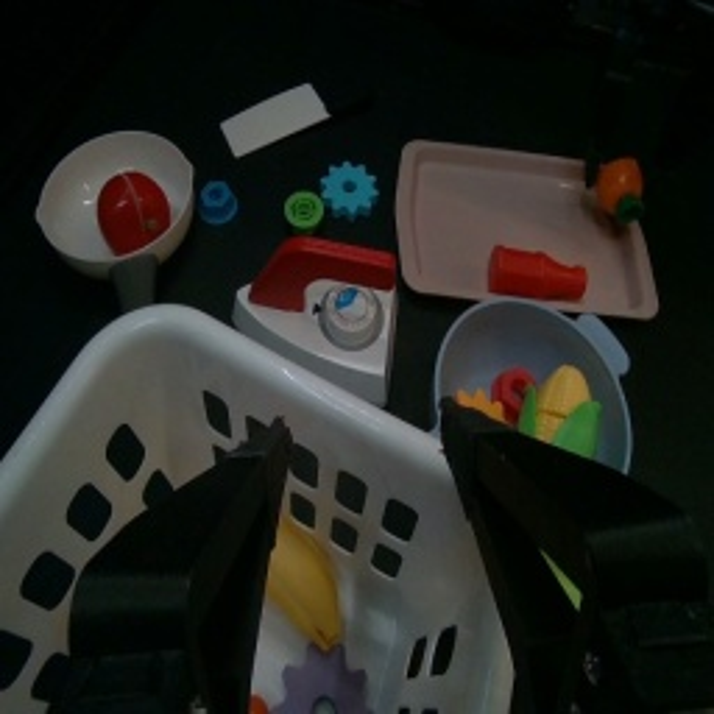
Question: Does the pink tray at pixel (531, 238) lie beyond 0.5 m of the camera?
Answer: no

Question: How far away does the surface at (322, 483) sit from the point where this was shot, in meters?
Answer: 0.222

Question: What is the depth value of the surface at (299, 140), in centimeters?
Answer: 46.4

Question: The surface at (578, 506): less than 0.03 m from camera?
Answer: no

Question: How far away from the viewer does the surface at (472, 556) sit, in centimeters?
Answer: 19.1

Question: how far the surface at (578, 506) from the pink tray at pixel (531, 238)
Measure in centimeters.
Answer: 39.9

